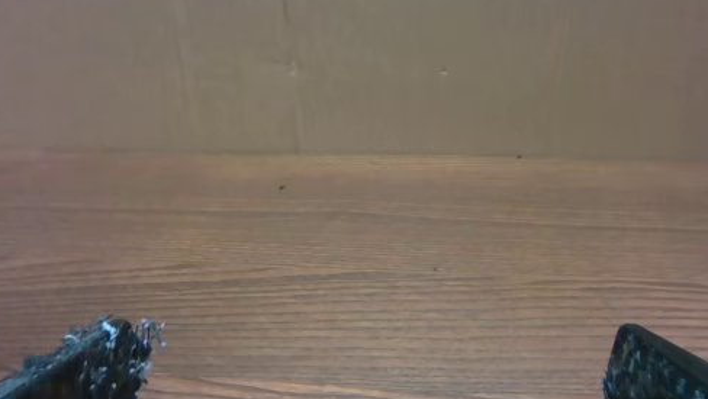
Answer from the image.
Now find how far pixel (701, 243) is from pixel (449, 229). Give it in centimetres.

23.5

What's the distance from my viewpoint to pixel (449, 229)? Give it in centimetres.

46.4

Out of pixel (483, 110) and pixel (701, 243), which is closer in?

pixel (701, 243)

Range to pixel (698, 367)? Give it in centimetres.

7.1

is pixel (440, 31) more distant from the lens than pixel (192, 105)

no

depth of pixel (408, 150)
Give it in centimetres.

63.1

